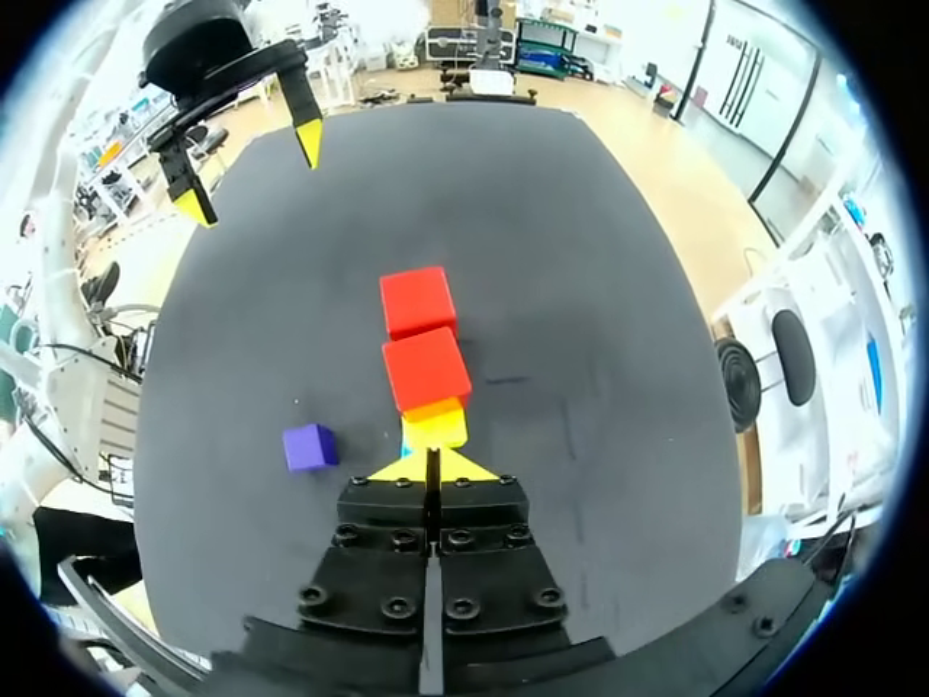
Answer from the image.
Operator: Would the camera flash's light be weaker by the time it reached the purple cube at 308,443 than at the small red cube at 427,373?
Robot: Yes
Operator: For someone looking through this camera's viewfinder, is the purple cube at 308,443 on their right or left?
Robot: Left
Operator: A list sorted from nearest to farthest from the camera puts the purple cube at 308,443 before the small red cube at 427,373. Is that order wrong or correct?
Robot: Wrong
